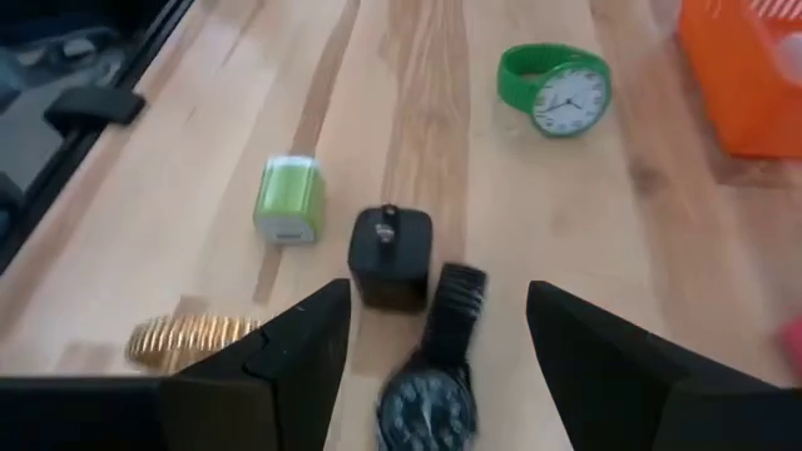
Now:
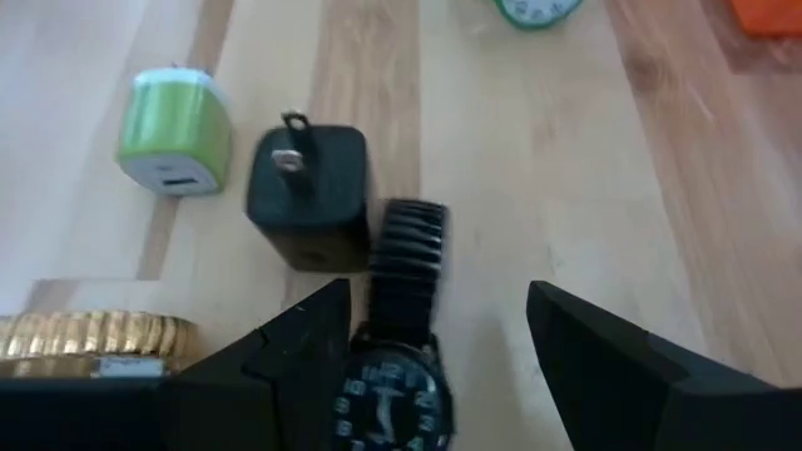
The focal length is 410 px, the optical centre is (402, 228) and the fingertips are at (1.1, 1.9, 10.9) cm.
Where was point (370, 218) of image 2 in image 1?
[429, 277]
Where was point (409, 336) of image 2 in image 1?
[449, 360]
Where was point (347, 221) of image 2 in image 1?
[415, 277]
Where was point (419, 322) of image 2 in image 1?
[458, 352]
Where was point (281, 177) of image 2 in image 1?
[375, 243]
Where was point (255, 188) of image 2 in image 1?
[353, 247]
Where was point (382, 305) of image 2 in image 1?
[433, 338]
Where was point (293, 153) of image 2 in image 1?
[389, 231]
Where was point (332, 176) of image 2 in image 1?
[407, 245]
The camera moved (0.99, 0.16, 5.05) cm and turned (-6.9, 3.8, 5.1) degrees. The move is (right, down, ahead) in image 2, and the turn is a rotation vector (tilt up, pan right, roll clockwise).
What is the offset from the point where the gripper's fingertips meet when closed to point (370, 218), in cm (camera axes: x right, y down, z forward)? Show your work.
In image 1: (429, 277)
Lens distortion: small
Without the rotation = (429, 277) rotated by (6.9, -3.8, -5.1) degrees = (404, 226)
Parallax in x = 404 - 370 = 34 px
Pixels from centre = 404 - 402 = 2 px
Depth = (focal length * move right - pixels from centre * move ahead) / parallax = (410 * 0.99 - 2 * 5.05) / 34 = (405.9 - 10.1) / 34 = 395.8 / 34 = 11.6 cm
Right of the camera = (x - centre x) * depth / focal length = (370 - 402) * 11.6 / 410 = -0.9 cm
Down from the camera = (y - centre y) * depth / focal length = (218 - 228) * 11.6 / 410 = -0.3 cm
From the fingertips = (right, down, depth) - fingertips = (-0.9, -0.3, 11.6) - (1.1, 1.9, 10.9) = (-2.0, -2.2, 0.7) cm
Between the fingers? maybe
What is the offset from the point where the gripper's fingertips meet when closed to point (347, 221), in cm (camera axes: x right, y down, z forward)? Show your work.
In image 1: (415, 277)
Lens distortion: small
Without the rotation = (415, 277) rotated by (6.9, -3.8, -5.1) degrees = (390, 227)
Parallax in x = 390 - 347 = 43 px
Pixels from centre = 390 - 402 = -12 px
Depth = (focal length * move right - pixels from centre * move ahead) / parallax = (410 * 0.99 - (-12) * 5.05) / 43 = (405.9 - (-60.6)) / 43 = 466.5 / 43 = 10.8 cm
Right of the camera = (x - centre x) * depth / focal length = (347 - 402) * 10.8 / 410 = -1.4 cm
Down from the camera = (y - centre y) * depth / focal length = (221 - 228) * 10.8 / 410 = -0.2 cm
From the fingertips = (right, down, depth) - fingertips = (-1.4, -0.2, 10.8) - (1.1, 1.9, 10.9) = (-2.5, -2.1, -0.1) cm
Between the fingers? no
